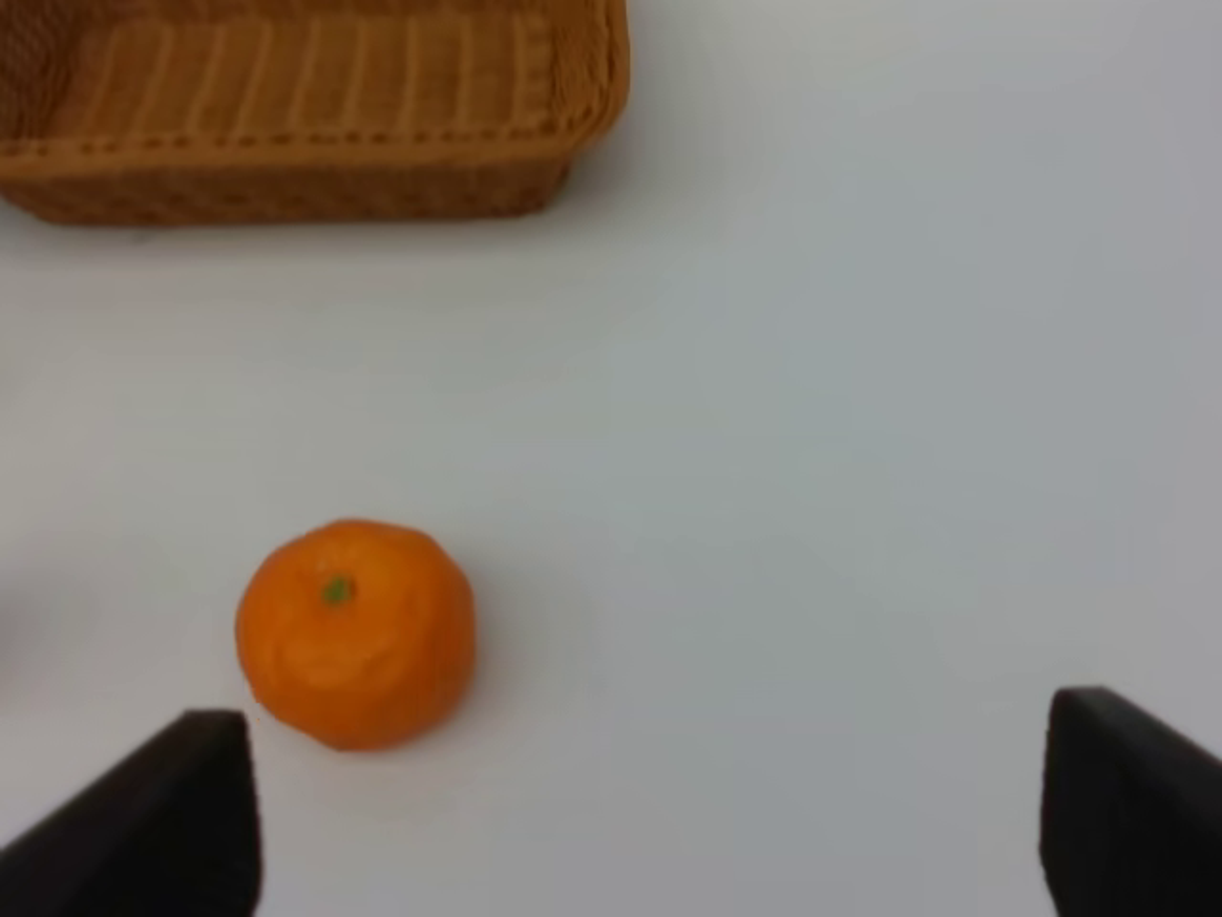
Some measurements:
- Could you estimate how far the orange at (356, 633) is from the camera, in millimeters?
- Depth: 341 mm.
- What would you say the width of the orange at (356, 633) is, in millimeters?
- Just about 72 mm.
